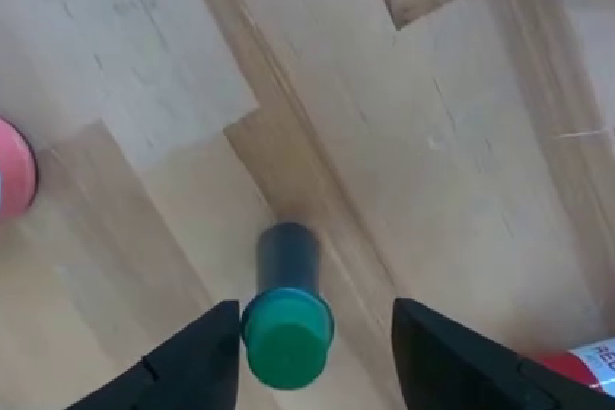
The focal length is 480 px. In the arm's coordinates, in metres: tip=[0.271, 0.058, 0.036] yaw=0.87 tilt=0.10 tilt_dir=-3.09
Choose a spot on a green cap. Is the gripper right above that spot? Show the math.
Green cap: pixel (289, 317)
Where the gripper would land: (326, 327)
Offset right in the picture ≈ -0.008 m
Offset up in the picture ≈ 0.009 m
Picture right, in the arm's axes = (cos(yaw), sin(yaw)) = (cos(0.87), sin(0.87)) = (0.645, 0.764)
Picture up, in the arm's axes = (-sin(yaw), cos(yaw)) = (-0.764, 0.645)
Move = offset right × picture right + offset up × picture up = -0.008 × (0.645, 0.764) + 0.009 × (-0.764, 0.645) = (-0.012, 0.000) m
Target = tip + move = (0.271, 0.058) + (-0.012, 0.000) = (0.259, 0.058) m
Length of the move = √((-0.012)² + 0.000²) = 0.012 m
Lined up (within 0.02 m)? 0.012 < 0.02, so yes
